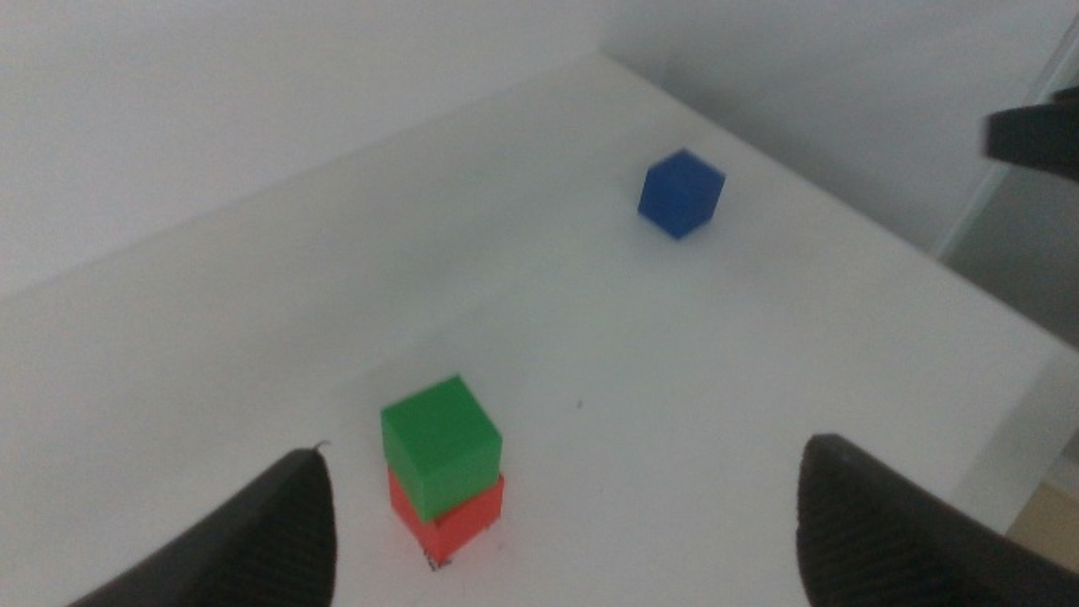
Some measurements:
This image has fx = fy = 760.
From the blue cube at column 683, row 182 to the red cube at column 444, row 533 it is 0.36 metres.
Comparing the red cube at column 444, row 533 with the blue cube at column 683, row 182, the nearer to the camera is the red cube.
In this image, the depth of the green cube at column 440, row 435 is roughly 0.43 metres.
